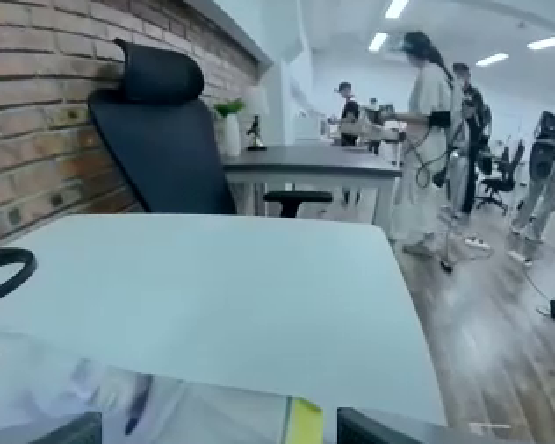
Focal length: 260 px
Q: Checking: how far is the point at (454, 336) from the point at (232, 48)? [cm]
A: Around 208.2 cm.
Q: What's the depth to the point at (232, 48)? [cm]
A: Around 158.4 cm.
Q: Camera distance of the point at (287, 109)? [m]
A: Around 2.416 m.
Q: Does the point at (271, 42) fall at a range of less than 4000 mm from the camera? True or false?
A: True.
